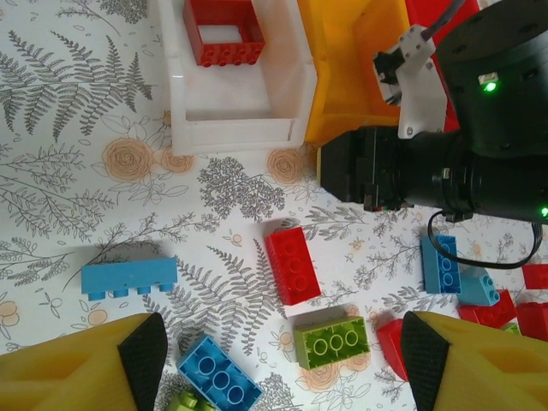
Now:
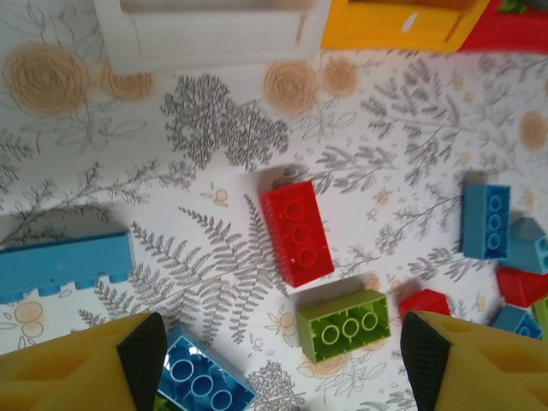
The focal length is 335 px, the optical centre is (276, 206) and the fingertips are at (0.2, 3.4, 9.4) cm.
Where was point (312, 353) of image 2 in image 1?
[307, 360]
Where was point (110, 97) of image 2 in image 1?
[166, 170]
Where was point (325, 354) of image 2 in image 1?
[317, 362]
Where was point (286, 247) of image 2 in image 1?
[284, 275]
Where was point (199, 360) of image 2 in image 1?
[219, 359]
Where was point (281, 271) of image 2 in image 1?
[281, 298]
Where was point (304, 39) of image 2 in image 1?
[293, 135]
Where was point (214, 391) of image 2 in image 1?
[230, 386]
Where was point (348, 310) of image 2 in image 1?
[333, 327]
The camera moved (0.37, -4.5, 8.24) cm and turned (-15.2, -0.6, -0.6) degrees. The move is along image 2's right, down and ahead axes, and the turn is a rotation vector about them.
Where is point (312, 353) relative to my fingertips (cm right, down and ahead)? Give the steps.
In image 1: (307, 360)
Lens distortion: small
Without the rotation = (307, 360) rotated by (15.2, 0.6, 0.6) degrees = (307, 262)
Shift in y = 262 − 353 = -91 px
Pixels from centre = 262 − 206 = 56 px
Depth = (focal length × move down − pixels from centre × move ahead) / shift = (335 × (-4.5) − 56 × 8.24) / (-91) = (-1507.5 − 461.44) / (-91) = -1968.94 / (-91) = 21.6 cm
Right of the camera = (x − centre x) × depth / focal length = (312 − 276) × 21.6 / 335 = 2.3 cm
Down from the camera = (y − centre y) × depth / focal length = (353 − 206) × 21.6 / 335 = 9.5 cm
From the fingertips = (right, down, depth) − fingertips = (2.3, 9.5, 21.6) − (0.2, 3.4, 9.4) = (2.1, 6.1, 12.2) cm
Is that point where the fingertips would close? no
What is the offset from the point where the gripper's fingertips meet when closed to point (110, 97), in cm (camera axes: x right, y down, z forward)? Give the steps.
In image 1: (166, 170)
Lens distortion: small
Without the rotation = (166, 170) rotated by (15.2, 0.6, 0.6) degrees = (163, 74)
Shift in x = 163 − 110 = 53 px
Pixels from centre = 163 − 276 = -113 px
Depth = (focal length × move right − pixels from centre × move ahead) / shift = (335 × 0.37 − (-113) × 8.24) / 53 = (123.95 − (-931.12)) / 53 = 1055.07 / 53 = 19.9 cm
Right of the camera = (x − centre x) × depth / focal length = (110 − 276) × 19.9 / 335 = -9.9 cm
Down from the camera = (y − centre y) × depth / focal length = (97 − 206) × 19.9 / 335 = -6.5 cm
From the fingertips = (right, down, depth) − fingertips = (-9.9, -6.5, 19.9) − (0.2, 3.4, 9.4) = (-10.1, -9.9, 10.5) cm
Is that point where the fingertips would close? no
